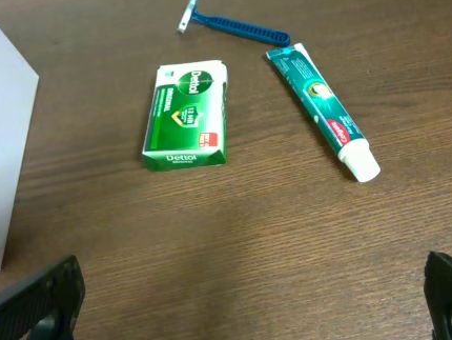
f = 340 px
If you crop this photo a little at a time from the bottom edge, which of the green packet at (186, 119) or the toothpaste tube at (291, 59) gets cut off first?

The green packet.

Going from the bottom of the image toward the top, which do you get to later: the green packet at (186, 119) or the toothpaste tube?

The toothpaste tube.

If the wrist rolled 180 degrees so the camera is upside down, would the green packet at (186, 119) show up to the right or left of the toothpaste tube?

Right.

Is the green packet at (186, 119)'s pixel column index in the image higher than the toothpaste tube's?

No.

